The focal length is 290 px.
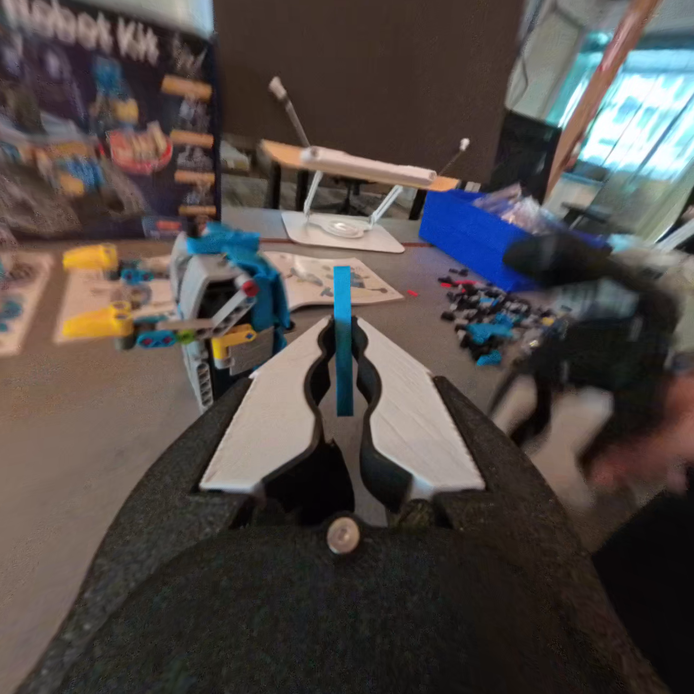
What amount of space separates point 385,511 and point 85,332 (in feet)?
0.603

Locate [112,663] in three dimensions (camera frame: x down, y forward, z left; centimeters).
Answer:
(4.2, 3.8, 3.1)

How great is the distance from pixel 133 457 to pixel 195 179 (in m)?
0.349

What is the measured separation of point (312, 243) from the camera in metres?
0.511

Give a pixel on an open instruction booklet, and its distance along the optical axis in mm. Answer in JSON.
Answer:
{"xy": [360, 289], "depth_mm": 413}

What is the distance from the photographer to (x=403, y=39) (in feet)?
1.332

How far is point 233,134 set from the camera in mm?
379

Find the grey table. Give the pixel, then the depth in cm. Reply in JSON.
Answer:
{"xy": [94, 413], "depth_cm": 20.0}

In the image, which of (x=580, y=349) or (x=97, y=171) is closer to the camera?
(x=580, y=349)

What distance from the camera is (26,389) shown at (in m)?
0.206

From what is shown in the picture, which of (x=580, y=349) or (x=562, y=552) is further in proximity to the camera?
(x=580, y=349)

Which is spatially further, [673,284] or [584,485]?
[673,284]

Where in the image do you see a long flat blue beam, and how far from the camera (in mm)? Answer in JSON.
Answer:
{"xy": [342, 300], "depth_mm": 138}

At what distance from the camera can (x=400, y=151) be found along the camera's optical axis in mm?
451

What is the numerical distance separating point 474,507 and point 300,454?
39 millimetres

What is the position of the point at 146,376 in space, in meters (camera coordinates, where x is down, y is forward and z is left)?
(0.024, 0.232, 0.159)

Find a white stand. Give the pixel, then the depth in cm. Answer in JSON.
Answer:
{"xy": [345, 233], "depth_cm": 56.5}

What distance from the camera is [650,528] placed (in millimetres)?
195

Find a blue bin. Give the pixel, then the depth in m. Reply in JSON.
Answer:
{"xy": [469, 233], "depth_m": 0.544}

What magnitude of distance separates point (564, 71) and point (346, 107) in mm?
6276

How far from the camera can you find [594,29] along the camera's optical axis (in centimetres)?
391.9

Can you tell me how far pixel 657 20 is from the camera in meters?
3.409
